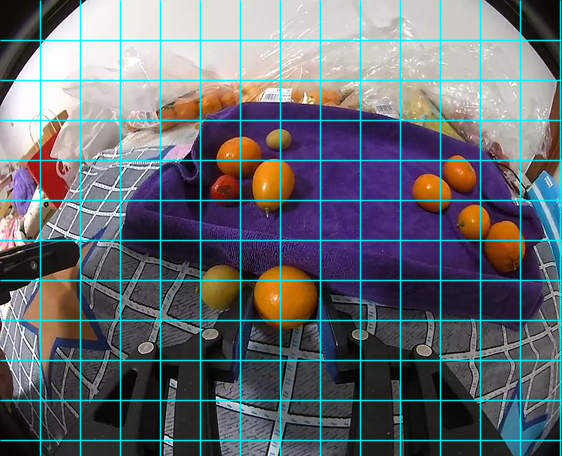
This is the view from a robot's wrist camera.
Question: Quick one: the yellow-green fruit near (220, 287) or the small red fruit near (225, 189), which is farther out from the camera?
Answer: The small red fruit

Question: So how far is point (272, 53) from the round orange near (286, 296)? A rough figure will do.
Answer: Roughly 34 centimetres

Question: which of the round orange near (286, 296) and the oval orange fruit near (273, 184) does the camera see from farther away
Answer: The oval orange fruit

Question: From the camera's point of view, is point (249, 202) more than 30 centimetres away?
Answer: No

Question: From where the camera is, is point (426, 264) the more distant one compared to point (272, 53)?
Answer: No

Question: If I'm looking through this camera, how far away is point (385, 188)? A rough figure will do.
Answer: Roughly 18 centimetres

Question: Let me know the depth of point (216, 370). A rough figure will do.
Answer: Roughly 6 centimetres

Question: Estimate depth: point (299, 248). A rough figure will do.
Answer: Roughly 11 centimetres

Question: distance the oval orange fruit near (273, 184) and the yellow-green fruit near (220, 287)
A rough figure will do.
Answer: Roughly 8 centimetres

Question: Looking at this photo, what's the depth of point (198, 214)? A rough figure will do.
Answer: Roughly 16 centimetres

